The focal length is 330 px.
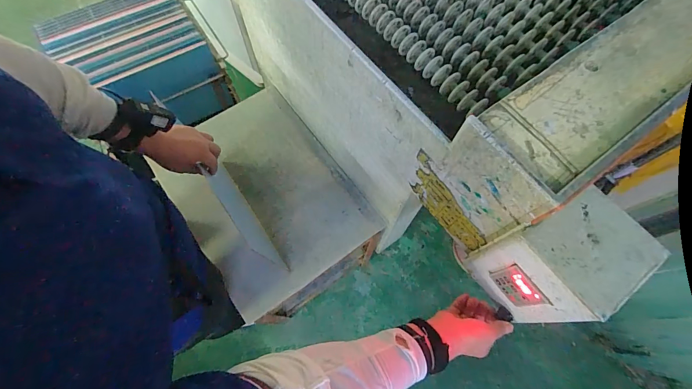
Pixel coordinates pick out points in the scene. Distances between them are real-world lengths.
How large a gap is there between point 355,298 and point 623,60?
1.123 m

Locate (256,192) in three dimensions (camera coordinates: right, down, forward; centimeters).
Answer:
(-25.5, -0.6, 93.8)

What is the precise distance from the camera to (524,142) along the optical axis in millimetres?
394

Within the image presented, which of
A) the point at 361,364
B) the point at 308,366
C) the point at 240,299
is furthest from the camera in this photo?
the point at 240,299

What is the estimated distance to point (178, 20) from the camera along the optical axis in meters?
1.058

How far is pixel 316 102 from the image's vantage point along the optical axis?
83.7cm

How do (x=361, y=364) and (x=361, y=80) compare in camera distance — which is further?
(x=361, y=80)

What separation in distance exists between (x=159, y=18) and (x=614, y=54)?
3.984ft

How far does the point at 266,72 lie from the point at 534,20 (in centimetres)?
77.2

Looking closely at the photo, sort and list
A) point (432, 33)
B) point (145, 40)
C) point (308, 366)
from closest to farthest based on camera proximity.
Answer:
1. point (308, 366)
2. point (432, 33)
3. point (145, 40)

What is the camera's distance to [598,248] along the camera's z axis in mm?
396

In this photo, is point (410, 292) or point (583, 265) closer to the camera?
point (583, 265)

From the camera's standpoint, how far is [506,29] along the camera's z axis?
1.794 ft

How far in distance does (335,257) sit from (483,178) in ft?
1.773

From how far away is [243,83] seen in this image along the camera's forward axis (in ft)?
5.025

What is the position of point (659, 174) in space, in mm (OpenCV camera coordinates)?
(801, -51, 839)

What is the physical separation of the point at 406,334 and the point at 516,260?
0.583 feet

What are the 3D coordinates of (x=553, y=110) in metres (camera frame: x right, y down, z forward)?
(0.259, -0.105, 0.411)

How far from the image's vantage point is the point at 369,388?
1.171 feet

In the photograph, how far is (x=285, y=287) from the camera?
842 mm

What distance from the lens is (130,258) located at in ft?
0.961

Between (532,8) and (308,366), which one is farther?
(532,8)

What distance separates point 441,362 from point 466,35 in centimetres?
49.9
